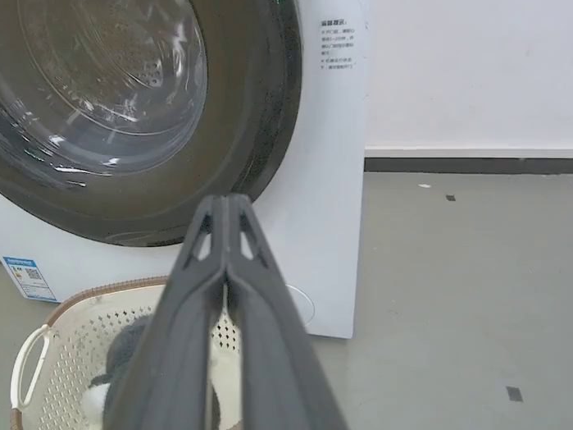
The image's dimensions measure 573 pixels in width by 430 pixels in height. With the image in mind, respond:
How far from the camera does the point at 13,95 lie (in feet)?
1.542

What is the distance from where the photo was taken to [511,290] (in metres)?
0.757

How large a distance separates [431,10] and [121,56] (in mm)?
641

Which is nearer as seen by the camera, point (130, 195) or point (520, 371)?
point (130, 195)

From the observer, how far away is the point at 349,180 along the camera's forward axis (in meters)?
0.469

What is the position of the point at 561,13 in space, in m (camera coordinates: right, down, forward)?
(0.517, -0.380, 0.799)

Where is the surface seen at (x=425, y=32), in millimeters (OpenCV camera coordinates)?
(280, -371, 838)

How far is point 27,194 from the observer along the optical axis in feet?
1.653

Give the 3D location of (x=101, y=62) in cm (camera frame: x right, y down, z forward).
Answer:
(-22.7, -18.9, 45.6)

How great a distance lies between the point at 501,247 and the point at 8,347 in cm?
94.3

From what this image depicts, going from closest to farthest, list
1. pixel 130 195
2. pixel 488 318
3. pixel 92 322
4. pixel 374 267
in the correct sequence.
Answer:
pixel 130 195
pixel 92 322
pixel 488 318
pixel 374 267

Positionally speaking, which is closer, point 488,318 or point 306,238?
point 306,238

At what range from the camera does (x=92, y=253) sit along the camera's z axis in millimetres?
607

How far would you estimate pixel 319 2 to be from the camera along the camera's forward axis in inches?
13.94

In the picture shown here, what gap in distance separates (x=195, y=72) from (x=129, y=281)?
326 mm

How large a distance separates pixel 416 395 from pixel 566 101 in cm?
69.3

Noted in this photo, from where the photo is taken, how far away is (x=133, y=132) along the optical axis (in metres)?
0.509

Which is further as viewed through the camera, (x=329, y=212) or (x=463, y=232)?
(x=463, y=232)

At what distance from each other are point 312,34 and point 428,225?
2.027ft

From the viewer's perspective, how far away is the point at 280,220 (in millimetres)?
519

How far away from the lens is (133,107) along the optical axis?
1.604 feet

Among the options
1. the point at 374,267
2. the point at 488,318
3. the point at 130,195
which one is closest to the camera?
the point at 130,195

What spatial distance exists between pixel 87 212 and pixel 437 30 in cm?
75.3
